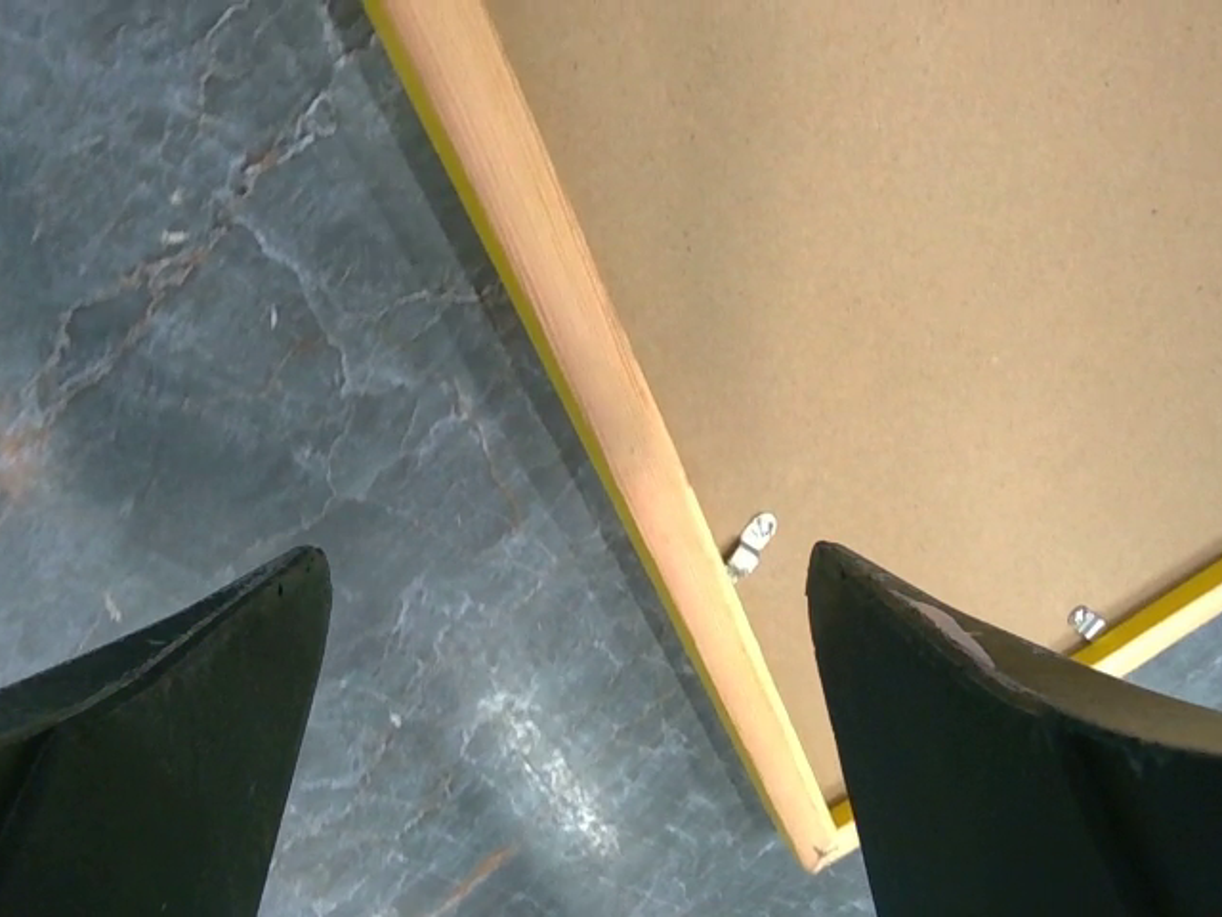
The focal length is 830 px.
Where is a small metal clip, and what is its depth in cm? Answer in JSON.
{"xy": [762, 526], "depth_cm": 20.8}
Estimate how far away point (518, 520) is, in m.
0.195
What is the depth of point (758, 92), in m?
0.161
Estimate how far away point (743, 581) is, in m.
0.213
